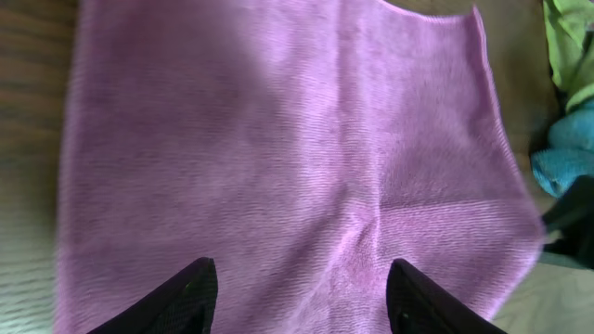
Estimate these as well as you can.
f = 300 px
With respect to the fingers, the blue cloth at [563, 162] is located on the right.
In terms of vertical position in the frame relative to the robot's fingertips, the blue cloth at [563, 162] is further up.
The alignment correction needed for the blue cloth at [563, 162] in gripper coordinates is 32.7 cm to the right and 8.5 cm down.
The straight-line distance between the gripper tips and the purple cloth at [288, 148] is 10.6 cm.
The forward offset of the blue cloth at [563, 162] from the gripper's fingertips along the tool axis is 26.4 cm.
